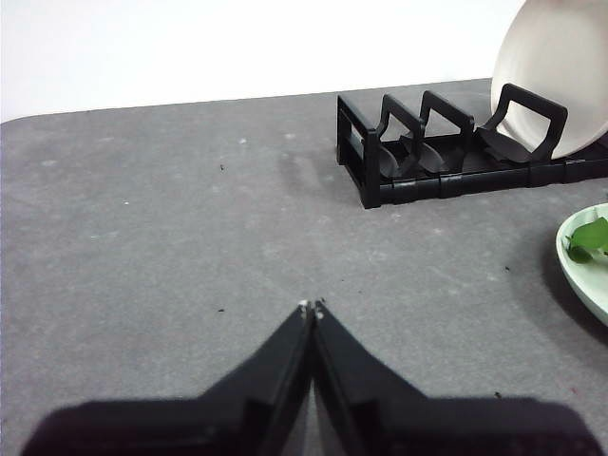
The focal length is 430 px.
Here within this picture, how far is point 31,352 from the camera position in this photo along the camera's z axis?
0.278m

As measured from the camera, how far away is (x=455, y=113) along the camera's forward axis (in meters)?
0.437

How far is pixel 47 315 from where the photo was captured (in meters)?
0.306

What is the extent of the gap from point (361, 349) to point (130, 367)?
0.216m

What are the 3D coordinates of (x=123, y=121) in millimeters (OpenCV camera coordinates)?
(-281, -161, 648)

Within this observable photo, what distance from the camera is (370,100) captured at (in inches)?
27.96

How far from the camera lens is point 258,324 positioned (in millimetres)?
294

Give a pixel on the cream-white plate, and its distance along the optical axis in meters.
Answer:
(561, 67), 0.463 meters

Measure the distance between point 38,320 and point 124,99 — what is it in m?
0.494

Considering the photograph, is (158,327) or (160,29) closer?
(158,327)

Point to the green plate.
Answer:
[579, 266]

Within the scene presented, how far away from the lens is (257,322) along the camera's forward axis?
29.6 cm

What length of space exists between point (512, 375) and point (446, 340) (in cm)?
4.2

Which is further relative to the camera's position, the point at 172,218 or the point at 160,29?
the point at 160,29

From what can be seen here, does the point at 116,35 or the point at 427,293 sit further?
the point at 116,35

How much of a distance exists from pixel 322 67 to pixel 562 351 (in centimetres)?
59.6

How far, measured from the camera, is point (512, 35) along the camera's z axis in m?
0.506

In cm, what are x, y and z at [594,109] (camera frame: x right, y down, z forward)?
(27.3, -11.5, 41.8)

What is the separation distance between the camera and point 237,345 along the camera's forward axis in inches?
11.00
